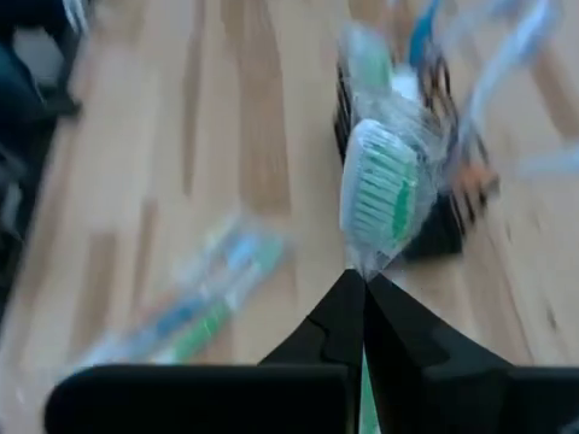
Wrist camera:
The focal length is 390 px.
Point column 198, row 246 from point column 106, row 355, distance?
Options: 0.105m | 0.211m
0.105m

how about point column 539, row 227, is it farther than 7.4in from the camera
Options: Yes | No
Yes

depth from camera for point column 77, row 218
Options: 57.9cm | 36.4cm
36.4cm

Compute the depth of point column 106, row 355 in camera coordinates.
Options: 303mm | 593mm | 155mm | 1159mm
303mm

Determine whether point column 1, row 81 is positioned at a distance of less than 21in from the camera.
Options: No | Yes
Yes

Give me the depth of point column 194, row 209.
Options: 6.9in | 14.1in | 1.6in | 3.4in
14.1in

